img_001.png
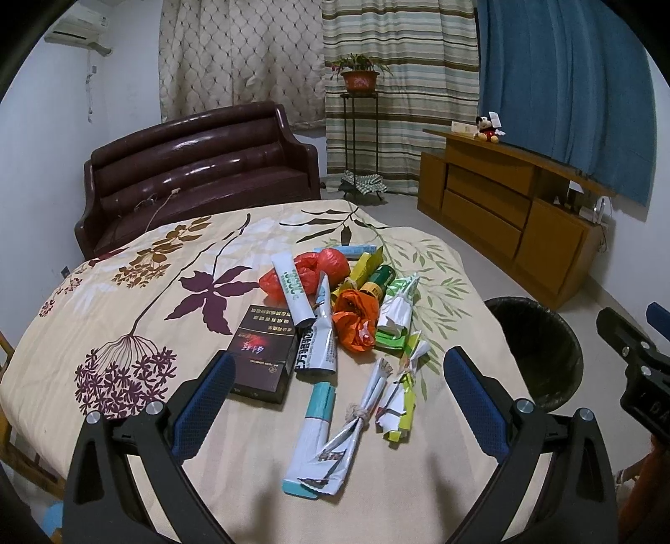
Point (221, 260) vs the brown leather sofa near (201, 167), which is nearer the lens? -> point (221, 260)
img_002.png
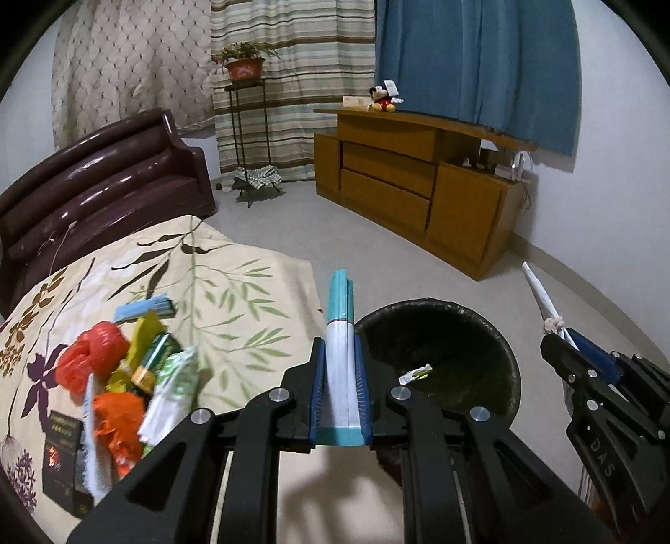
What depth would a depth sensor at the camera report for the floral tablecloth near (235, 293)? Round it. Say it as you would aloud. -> twenty-three centimetres
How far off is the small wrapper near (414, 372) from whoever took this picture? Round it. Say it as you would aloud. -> forty-two centimetres
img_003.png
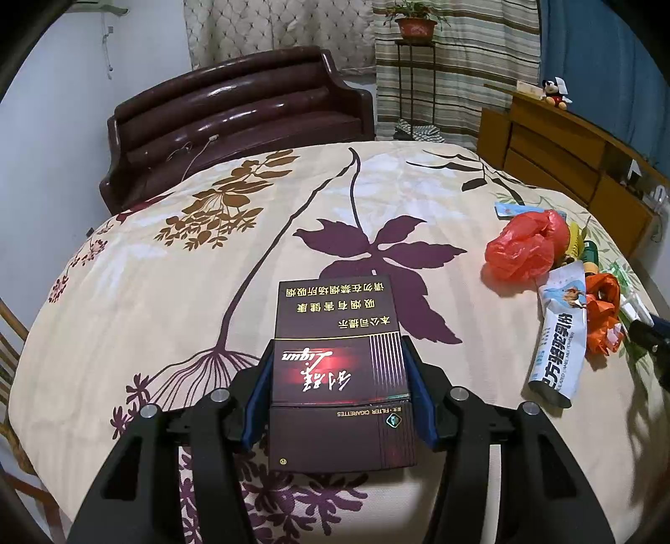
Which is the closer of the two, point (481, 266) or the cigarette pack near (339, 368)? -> the cigarette pack near (339, 368)
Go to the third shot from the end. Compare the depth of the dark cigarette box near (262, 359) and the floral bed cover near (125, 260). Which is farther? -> the floral bed cover
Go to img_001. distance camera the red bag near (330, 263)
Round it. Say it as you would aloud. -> twenty-seven centimetres
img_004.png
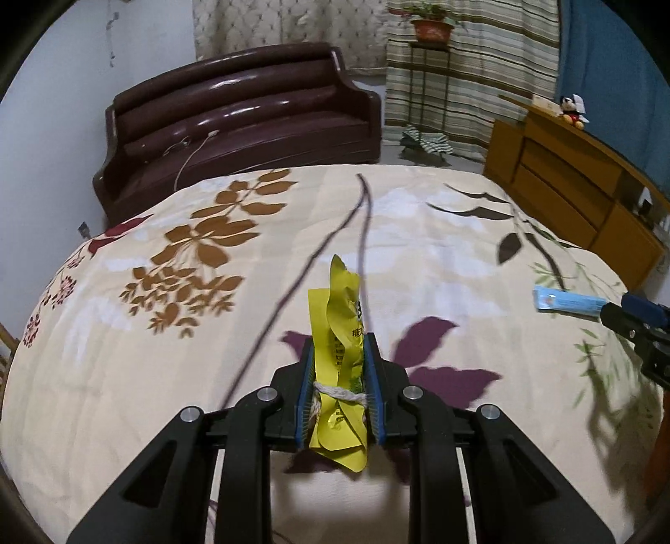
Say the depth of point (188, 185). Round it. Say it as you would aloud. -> one hundred seventeen centimetres
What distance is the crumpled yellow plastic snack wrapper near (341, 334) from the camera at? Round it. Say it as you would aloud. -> ten centimetres
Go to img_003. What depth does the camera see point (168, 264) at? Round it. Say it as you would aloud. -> twenty centimetres
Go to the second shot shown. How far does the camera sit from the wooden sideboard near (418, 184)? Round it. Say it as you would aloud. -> one hundred sixteen centimetres
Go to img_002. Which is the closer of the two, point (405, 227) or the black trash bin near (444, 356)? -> the black trash bin near (444, 356)
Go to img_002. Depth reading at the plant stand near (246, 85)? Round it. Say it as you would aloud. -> one hundred thirty-six centimetres
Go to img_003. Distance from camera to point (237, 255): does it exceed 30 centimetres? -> no
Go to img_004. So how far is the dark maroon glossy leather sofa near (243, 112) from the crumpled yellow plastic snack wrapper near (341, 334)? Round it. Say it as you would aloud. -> one hundred ninety-one centimetres
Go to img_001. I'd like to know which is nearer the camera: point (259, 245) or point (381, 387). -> point (381, 387)
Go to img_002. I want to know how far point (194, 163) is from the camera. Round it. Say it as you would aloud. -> one hundred forty-four centimetres
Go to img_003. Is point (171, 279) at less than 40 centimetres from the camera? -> yes
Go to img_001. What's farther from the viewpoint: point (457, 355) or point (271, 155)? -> point (271, 155)
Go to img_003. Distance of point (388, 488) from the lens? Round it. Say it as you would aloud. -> nine centimetres
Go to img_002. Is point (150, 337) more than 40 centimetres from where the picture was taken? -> no
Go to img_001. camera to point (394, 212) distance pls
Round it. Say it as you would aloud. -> one hundred ninety-seven centimetres
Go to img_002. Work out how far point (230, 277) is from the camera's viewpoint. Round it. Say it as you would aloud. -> twenty-five centimetres
